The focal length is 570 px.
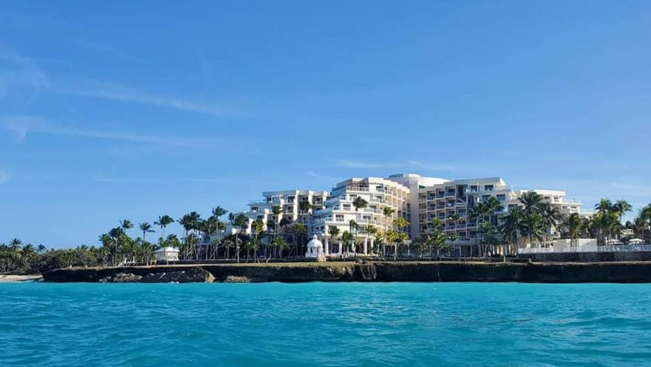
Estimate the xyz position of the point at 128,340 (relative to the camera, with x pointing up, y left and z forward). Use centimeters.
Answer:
(-674, 849, 2428)

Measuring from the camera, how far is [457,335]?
974 inches

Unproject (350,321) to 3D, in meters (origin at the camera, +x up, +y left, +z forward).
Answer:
(-7.54, -1.36, 31.08)

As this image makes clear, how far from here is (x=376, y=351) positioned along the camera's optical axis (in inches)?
818

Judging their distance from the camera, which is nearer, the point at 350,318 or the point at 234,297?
the point at 350,318

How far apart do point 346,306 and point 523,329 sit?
16.9 m

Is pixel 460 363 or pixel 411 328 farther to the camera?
pixel 411 328

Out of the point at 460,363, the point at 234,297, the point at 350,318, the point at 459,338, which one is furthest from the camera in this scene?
the point at 234,297

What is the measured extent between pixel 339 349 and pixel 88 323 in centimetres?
1669

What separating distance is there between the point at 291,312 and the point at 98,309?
1437 cm

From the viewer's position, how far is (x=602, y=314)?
32.9 meters

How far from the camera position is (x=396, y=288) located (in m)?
68.9

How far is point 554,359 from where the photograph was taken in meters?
19.0

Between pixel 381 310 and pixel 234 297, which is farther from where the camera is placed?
pixel 234 297

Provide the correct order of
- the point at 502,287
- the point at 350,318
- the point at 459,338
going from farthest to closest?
the point at 502,287 > the point at 350,318 > the point at 459,338

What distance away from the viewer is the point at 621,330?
84.3 ft

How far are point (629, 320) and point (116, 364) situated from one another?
2490 centimetres

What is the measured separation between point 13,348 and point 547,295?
4525 centimetres

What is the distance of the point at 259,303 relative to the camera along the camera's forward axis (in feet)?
148

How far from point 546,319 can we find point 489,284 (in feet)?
157

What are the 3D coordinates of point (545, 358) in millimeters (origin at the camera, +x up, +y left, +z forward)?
(-5845, -7338, 19138)

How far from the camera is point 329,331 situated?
87.9 feet

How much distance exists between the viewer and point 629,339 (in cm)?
2312
